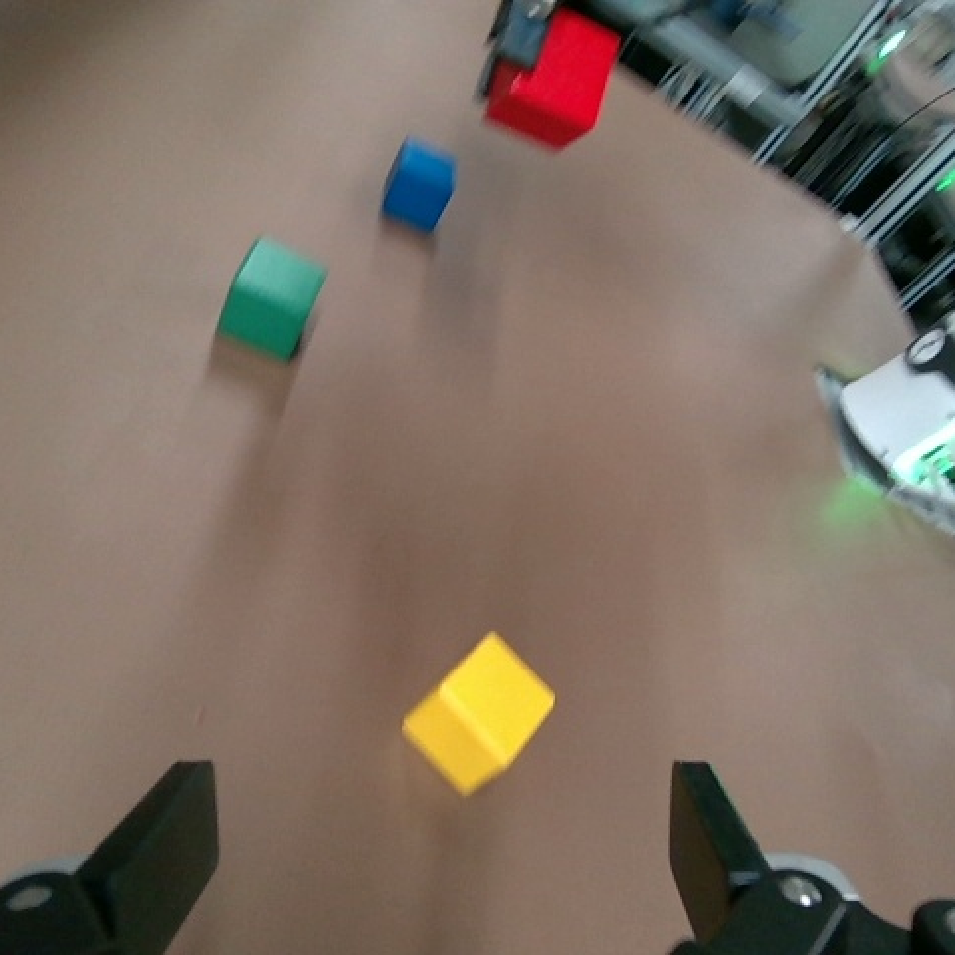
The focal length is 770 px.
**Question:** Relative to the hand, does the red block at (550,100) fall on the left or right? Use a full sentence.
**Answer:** Aligning the TCP with the red block at (550,100) requires a shift to the right.

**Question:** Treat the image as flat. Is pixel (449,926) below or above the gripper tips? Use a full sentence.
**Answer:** In the image, pixel (449,926) is below the gripper tips.

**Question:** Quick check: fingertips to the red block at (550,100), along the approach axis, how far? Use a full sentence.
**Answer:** Along the tool axis, the red block at (550,100) sits beyond the tool tip by 35 centimeters.

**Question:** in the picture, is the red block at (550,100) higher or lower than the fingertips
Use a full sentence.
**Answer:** In the picture, the red block at (550,100) appears higher than the fingertips.

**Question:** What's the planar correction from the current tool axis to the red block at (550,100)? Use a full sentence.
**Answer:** To line the gripper up with the red block at (550,100) in its own frame, it should move 4 centimeters right and 28 centimeters up.

